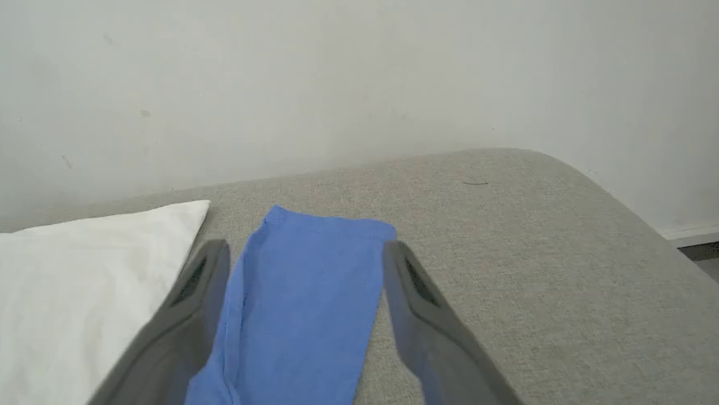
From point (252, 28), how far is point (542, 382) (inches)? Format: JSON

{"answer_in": 16}

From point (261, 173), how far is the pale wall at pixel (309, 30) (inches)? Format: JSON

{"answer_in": 8}

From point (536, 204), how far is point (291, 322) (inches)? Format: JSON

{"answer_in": 9}

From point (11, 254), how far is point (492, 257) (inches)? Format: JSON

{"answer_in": 15}

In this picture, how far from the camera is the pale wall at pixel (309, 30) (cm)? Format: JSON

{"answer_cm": 44}

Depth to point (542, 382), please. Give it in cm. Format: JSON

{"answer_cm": 21}

